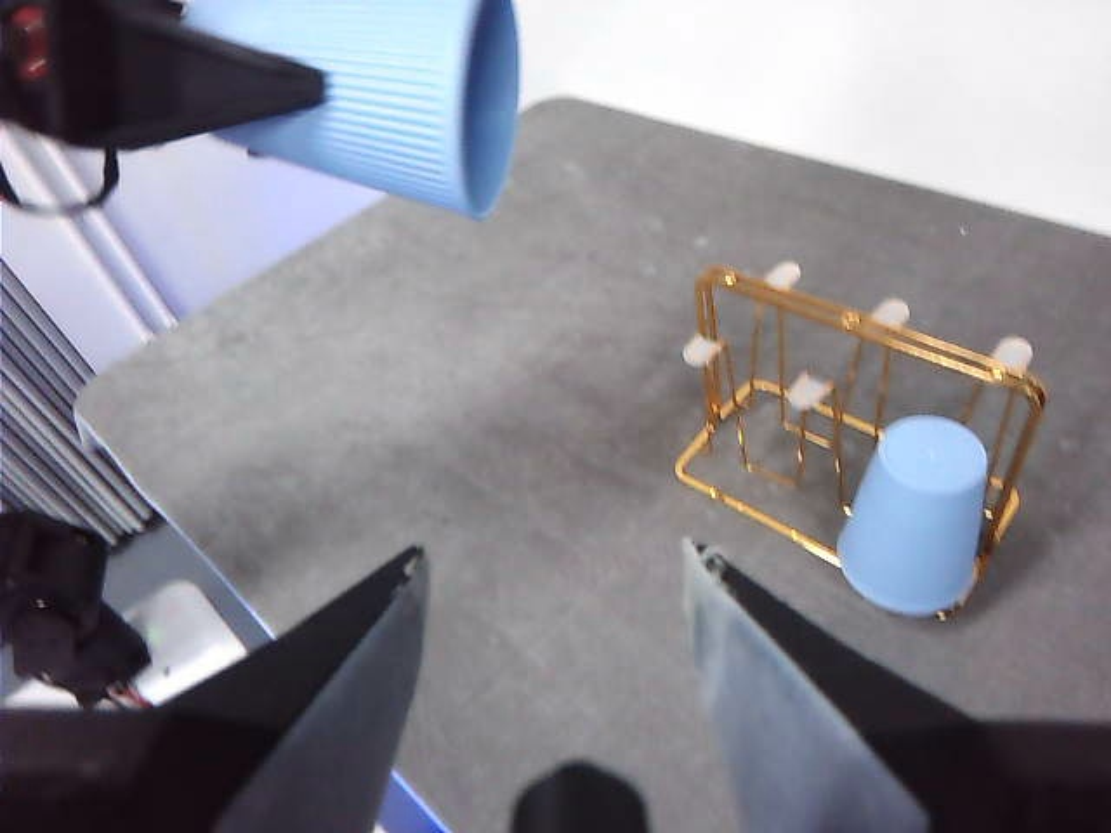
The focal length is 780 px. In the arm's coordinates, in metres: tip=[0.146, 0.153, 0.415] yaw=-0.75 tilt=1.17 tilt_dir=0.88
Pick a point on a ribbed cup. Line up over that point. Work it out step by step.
Ribbed cup: at (375, 85)
Where the gripper would land: (619, 798)
Gap right in the image ≈ -0.063 m
Gap up in the image ≈ 0.190 m
Image right, in the arm's axes = (cos(yaw), sin(yaw)) = (cos(-0.75), sin(-0.75)) = (0.732, -0.682)
Image up, in the arm's axes = (-sin(yaw), cos(yaw)) = (0.682, 0.732)
Move = gap right * image right + gap up * image up = -0.063 * (0.732, -0.682) + 0.190 * (0.682, 0.732) = (0.083, 0.182) m
Target = tip + move = (0.146, 0.153) + (0.083, 0.182) = (0.229, 0.335) m
Length of the move = sqrt(0.083^2 + 0.182^2) = 0.200 m
Lined up already (within 0.02 m)? 0.200 >= 0.02, so no
